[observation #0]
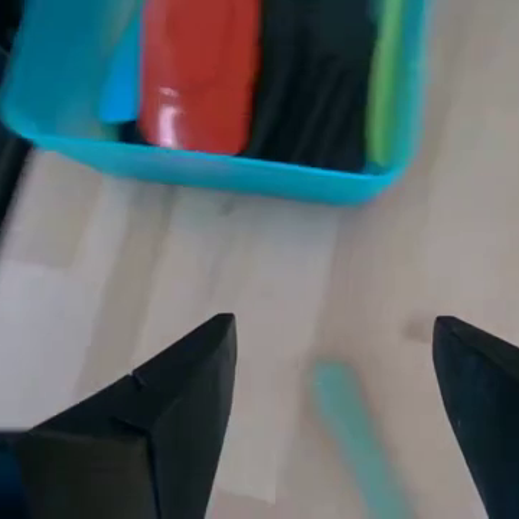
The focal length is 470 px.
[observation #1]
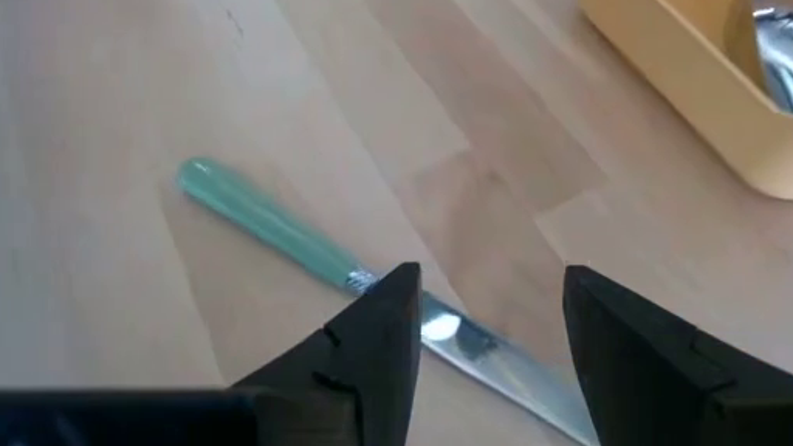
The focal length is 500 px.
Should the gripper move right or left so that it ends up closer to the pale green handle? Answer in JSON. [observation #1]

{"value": "left"}

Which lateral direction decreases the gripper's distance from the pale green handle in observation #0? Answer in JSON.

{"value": "right"}

